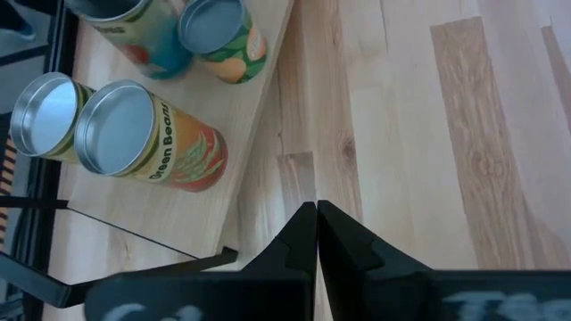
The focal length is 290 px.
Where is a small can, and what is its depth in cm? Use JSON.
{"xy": [144, 143], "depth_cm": 18.4}
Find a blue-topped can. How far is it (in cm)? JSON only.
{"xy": [136, 22], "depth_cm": 22.7}
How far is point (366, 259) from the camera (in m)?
0.063
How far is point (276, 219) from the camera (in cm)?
29.7
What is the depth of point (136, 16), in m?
0.223
